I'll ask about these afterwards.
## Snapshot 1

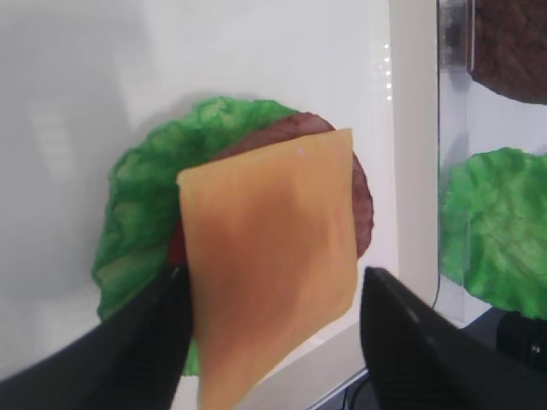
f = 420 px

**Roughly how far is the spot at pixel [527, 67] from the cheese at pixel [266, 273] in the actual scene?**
7.8 inches

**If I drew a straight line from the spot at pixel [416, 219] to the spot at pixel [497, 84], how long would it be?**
3.7 inches

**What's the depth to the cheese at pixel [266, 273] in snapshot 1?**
5.6 inches

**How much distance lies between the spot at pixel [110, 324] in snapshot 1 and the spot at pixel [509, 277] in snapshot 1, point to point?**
11.0 inches

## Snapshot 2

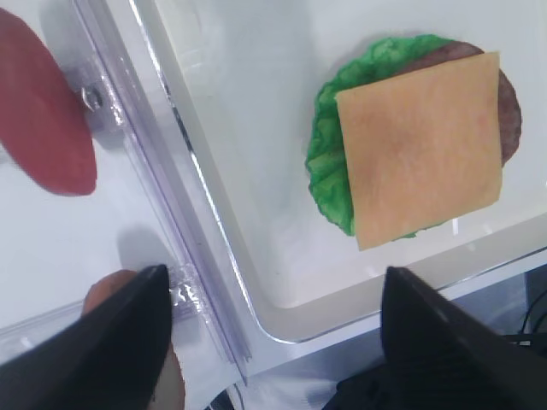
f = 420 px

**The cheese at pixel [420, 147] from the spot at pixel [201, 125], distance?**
4.7 inches

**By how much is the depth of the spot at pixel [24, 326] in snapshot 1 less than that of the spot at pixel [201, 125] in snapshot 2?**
3.3 inches

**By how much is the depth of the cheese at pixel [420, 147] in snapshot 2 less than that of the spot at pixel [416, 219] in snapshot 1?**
2.0 inches

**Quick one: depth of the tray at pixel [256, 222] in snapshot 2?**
10.5 inches

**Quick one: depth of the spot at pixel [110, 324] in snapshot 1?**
3.4 inches

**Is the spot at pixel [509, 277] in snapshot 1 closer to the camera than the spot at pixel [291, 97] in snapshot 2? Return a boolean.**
False

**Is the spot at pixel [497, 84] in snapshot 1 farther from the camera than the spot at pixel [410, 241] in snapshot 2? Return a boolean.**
False

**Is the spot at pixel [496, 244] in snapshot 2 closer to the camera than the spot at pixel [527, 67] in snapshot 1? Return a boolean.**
False

